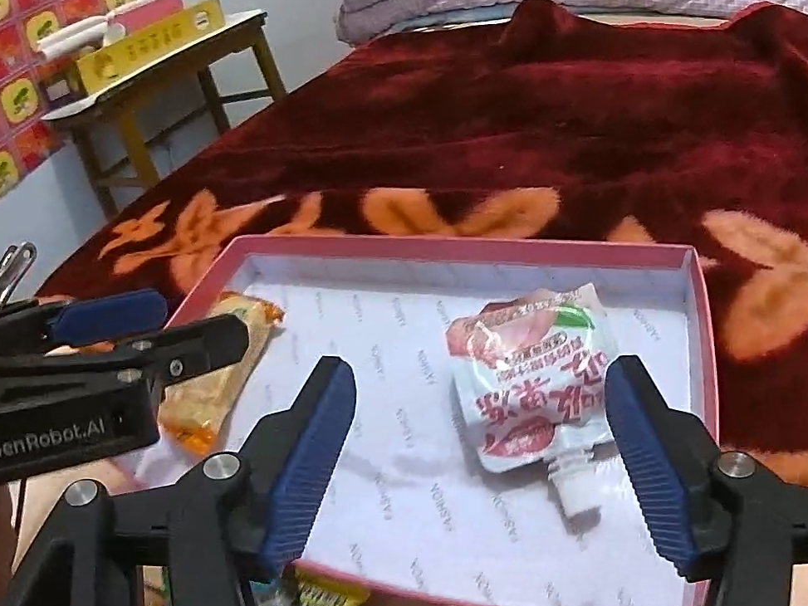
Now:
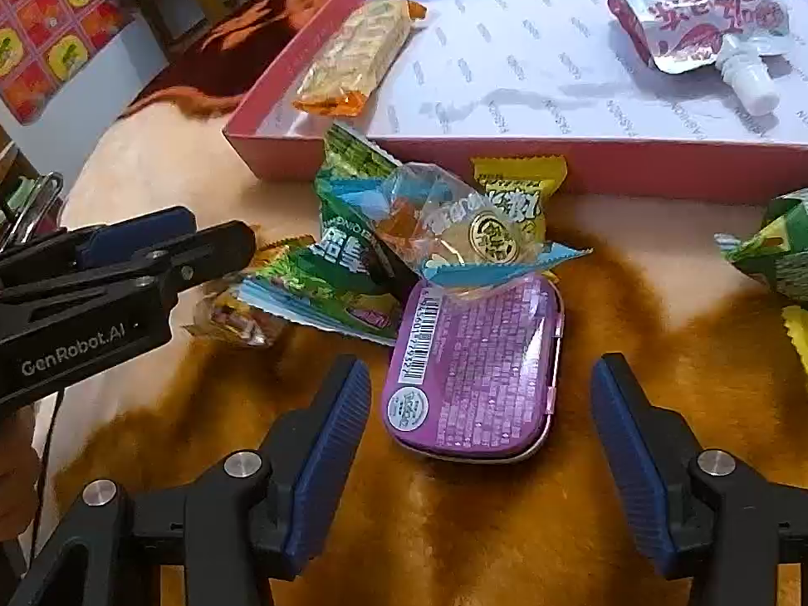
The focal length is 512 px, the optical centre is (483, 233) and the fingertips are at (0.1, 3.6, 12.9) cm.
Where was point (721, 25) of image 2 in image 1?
[554, 417]
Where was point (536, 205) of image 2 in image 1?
out of view
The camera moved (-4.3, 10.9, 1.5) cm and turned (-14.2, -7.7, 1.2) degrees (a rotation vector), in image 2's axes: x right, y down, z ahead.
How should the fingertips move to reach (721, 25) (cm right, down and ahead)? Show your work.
In image 1: (554, 417)
Lens distortion: too large to triangulate
Depth by eye ≈ 18.3 cm
Right of the camera ≈ 9.8 cm
Down from the camera ≈ -8.6 cm
Offset = (right, down, depth) - fingertips = (9.8, -8.6, 18.3) - (0.1, 3.6, 12.9) = (9.7, -12.2, 5.4) cm
Is that point where the fingertips would close? no
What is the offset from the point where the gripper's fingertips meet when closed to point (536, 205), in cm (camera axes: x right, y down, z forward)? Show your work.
In image 1: out of view, so can't triangulate
Depth by eye ≈ 15.8 cm
Right of the camera = (x - centre x) · depth / focal length = (536 - 483) · 15.8 / 512 = 1.6 cm
Down from the camera = (y - centre y) · depth / focal length = (205 - 233) · 15.8 / 512 = -0.9 cm
Offset = (right, down, depth) - fingertips = (1.6, -0.9, 15.8) - (0.1, 3.6, 12.9) = (1.5, -4.5, 2.9) cm
Is that point where the fingertips would close? no
